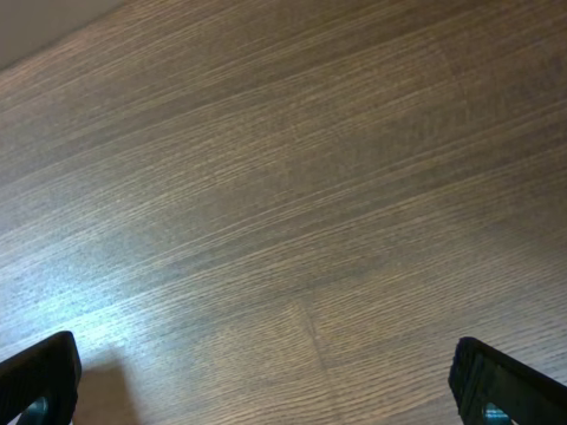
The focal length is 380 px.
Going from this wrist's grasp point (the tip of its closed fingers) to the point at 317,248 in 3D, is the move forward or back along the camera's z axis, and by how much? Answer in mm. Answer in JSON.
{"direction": "forward", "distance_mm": 197}

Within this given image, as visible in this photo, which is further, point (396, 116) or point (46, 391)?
point (396, 116)

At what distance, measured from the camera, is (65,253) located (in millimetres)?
317

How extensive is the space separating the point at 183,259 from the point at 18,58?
0.240m

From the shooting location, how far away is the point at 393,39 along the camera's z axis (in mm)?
297

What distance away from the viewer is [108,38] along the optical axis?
1.073 feet

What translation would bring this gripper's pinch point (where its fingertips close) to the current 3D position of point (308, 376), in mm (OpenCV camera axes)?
(22, 87, 191)

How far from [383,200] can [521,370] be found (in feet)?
0.720

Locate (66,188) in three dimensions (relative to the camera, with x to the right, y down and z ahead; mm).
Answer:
(-186, -21, 321)

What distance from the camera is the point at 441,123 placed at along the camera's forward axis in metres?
0.288

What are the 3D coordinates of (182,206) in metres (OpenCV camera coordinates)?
(-0.082, -0.005, 0.307)

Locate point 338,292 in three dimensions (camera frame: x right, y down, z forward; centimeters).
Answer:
(4.1, 5.9, 28.8)

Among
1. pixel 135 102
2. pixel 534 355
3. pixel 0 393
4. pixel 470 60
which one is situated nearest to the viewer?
pixel 0 393

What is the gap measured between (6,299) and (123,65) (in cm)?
22.6

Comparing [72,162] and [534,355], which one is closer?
[534,355]

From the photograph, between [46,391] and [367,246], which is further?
[367,246]

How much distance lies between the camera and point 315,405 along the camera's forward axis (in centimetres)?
28.4

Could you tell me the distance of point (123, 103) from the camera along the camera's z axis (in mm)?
321

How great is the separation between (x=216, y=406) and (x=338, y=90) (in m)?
0.262

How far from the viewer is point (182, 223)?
30.6 centimetres

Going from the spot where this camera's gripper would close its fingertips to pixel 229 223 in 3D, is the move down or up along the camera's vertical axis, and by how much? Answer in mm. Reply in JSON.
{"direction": "up", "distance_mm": 26}

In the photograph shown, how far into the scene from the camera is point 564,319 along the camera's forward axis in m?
0.268

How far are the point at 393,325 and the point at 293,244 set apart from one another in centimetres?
9.4

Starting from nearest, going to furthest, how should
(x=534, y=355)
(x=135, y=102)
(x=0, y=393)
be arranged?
(x=0, y=393) → (x=534, y=355) → (x=135, y=102)

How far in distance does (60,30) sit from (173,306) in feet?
0.852

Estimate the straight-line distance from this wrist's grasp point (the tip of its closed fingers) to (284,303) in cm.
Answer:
20.0

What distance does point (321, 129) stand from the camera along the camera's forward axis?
11.75 inches
